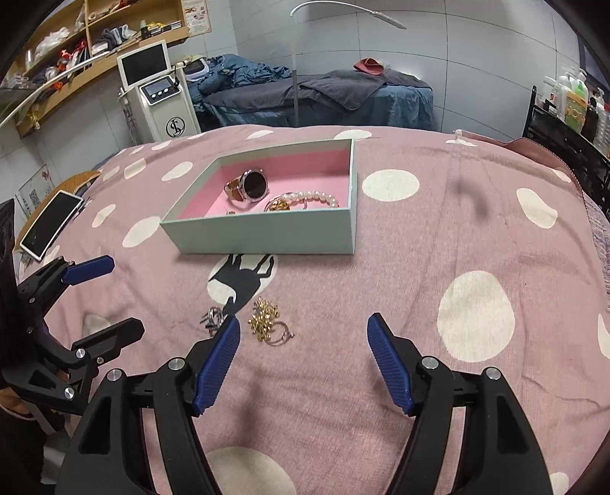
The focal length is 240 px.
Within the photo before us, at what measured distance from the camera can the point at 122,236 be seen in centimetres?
28.1

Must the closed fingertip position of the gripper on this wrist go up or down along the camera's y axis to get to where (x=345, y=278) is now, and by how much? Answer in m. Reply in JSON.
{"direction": "up", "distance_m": 0.020}

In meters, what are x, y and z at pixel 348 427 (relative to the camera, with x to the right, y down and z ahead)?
(0.025, 0.096, 0.104)

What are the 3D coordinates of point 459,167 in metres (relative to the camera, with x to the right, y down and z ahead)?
(0.209, -0.121, 0.248)

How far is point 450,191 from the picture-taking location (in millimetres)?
221

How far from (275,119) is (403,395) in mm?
1167

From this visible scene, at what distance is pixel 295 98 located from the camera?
0.679 m

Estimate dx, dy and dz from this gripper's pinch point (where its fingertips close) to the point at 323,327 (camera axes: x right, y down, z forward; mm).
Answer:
(12, 12, 27)

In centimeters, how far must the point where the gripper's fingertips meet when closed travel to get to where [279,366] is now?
4.1

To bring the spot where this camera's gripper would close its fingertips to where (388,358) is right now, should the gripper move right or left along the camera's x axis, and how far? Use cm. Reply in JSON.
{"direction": "right", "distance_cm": 3.3}

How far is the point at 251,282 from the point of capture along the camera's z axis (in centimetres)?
20.0

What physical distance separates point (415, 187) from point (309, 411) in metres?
0.245

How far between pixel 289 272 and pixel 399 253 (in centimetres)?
9.4

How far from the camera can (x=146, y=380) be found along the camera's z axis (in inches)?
2.59

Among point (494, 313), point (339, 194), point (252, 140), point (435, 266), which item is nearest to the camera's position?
point (494, 313)

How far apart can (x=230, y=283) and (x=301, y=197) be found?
126 millimetres

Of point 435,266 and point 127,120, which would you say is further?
point 127,120

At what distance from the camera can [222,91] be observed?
1.368 metres

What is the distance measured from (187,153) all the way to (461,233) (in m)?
0.545

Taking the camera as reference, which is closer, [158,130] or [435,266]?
[435,266]

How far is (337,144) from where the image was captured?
26.4 centimetres

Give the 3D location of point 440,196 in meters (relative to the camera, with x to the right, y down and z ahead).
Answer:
(0.150, -0.067, 0.220)

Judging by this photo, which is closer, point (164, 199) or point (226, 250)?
point (226, 250)

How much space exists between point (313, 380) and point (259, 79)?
1844 mm

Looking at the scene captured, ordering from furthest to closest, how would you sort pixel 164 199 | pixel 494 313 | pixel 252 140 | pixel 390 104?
1. pixel 390 104
2. pixel 252 140
3. pixel 164 199
4. pixel 494 313

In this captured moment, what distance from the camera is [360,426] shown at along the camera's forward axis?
4.06 inches

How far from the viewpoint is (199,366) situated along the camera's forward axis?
0.242 feet
